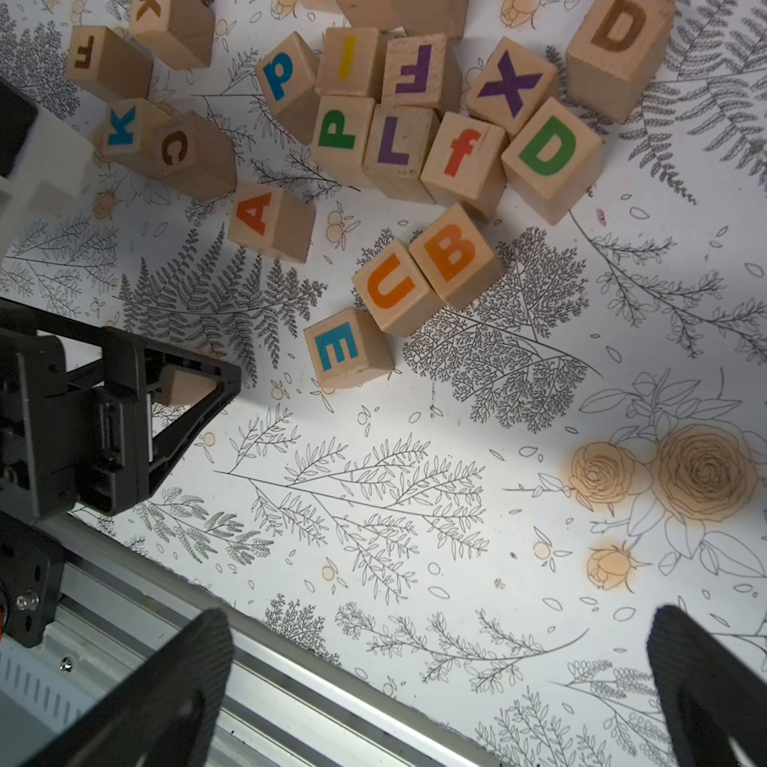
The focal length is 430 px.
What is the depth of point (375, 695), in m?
0.231
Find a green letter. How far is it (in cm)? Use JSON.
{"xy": [550, 166], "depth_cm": 17.6}
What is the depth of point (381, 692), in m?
0.230
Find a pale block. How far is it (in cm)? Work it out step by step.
Position in the image: (456, 259)
Edge pixels: (428, 279), (483, 240)
Size in pixels = sqrt((483 - 428)**2 + (279 - 240)**2) = 67 px
Physical size ~ 2.8 cm
Distance from the camera = focal length * physical size / size in pixels = 430 * 2.8 / 67 = 18.0 cm
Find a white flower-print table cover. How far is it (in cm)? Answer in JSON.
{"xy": [725, 419], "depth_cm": 18.2}
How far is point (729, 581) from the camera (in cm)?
18.1
